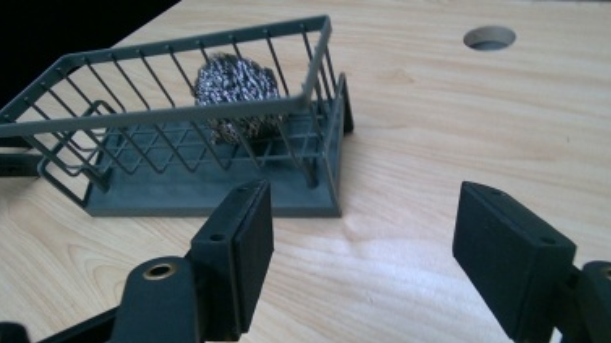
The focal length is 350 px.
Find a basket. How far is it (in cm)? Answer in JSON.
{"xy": [109, 117], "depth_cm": 20.9}
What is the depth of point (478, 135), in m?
0.28
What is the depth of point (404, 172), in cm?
26.8
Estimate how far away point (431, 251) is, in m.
0.22
